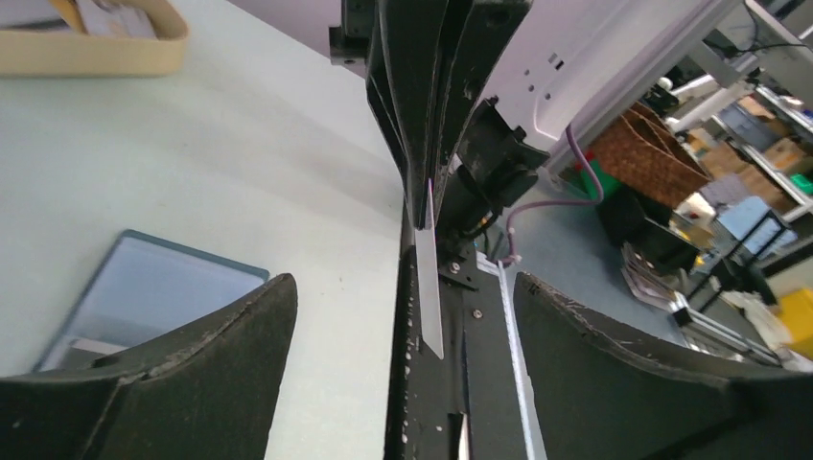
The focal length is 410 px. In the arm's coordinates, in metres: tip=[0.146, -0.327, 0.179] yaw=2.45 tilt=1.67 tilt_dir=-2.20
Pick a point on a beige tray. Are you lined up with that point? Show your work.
Beige tray: pixel (37, 55)
Going straight down, the gripper lands at: (263, 436)
Error right in the picture ~ -0.241 m
Error up in the picture ~ 0.221 m
Picture right, in the arm's axes = (cos(yaw), sin(yaw)) = (cos(2.45), sin(2.45)) = (-0.770, 0.638)
Picture up, in the arm's axes = (-sin(yaw), cos(yaw)) = (-0.638, -0.770)
Move = error right * picture right + error up * picture up = -0.241 * (-0.770, 0.638) + 0.221 * (-0.638, -0.770) = (0.045, -0.324) m
Goal = tip + move = (0.146, -0.327) + (0.045, -0.324) = (0.191, -0.651) m
Distance to move = sqrt(0.045**2 + (-0.324)**2) = 0.327 m
Lined up (within 0.02 m)? 0.327 >= 0.02, so no
